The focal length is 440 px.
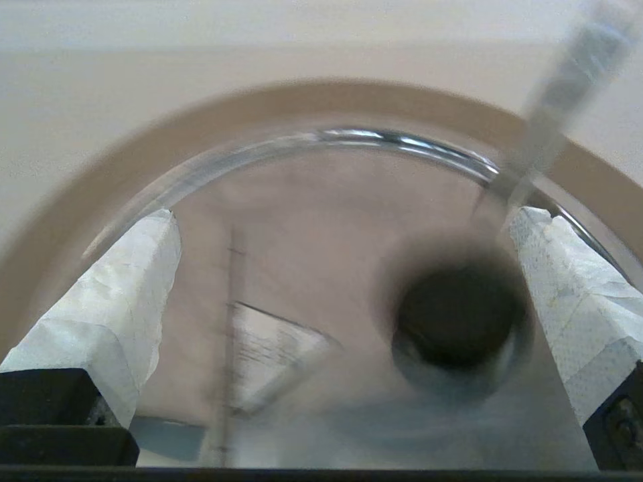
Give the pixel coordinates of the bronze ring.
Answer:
(79, 200)

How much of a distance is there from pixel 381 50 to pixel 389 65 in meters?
0.013

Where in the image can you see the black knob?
(458,315)

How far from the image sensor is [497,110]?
23.2 centimetres

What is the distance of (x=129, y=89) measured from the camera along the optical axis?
0.243 meters

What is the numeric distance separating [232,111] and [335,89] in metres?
0.057

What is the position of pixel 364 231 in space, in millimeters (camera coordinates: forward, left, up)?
(201, -20, 4)

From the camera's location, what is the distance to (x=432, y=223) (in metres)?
0.202

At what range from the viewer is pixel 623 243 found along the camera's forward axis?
190mm

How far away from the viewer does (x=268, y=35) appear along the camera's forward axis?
26.1cm

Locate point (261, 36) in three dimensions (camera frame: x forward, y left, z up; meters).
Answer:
(0.260, 0.036, 0.123)

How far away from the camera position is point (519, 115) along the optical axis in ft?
0.756

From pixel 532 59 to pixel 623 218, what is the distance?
110 mm

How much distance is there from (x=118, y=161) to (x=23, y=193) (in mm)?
46

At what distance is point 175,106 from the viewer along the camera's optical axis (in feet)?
0.774

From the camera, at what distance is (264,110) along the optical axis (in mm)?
233

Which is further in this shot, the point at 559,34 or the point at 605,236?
the point at 559,34
